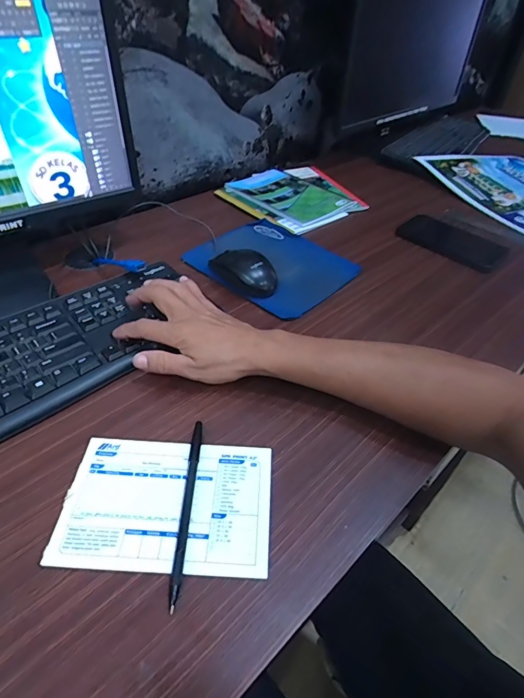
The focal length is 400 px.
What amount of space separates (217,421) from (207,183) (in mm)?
586

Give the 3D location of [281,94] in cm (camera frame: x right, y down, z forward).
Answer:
(3.9, -51.2, 81.2)

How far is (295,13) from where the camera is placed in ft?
2.44

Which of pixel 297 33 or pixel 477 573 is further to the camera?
pixel 477 573

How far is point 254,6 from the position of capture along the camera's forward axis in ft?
2.21

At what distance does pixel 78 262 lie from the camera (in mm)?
574

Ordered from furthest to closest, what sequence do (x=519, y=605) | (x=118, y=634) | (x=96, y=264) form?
1. (x=519, y=605)
2. (x=96, y=264)
3. (x=118, y=634)

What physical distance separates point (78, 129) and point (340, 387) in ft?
1.39

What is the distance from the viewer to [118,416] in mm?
387

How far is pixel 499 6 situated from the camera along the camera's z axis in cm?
129.0

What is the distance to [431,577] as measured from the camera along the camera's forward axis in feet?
3.37

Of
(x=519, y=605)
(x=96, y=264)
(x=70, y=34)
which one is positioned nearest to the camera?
(x=70, y=34)

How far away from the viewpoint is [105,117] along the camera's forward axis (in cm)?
48.4

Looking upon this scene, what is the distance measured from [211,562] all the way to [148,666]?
0.228 feet

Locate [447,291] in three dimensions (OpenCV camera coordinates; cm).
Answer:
(27.0, -8.3, 58.8)

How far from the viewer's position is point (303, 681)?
0.85 m

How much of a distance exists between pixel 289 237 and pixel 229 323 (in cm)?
27.9

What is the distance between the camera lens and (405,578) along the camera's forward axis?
574mm

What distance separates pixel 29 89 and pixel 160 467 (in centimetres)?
41.4

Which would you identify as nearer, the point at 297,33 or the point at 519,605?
the point at 297,33

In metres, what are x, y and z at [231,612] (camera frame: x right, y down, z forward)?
(-0.021, 0.181, 0.277)

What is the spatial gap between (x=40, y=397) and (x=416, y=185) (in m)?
0.79

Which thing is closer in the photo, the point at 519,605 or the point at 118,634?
the point at 118,634
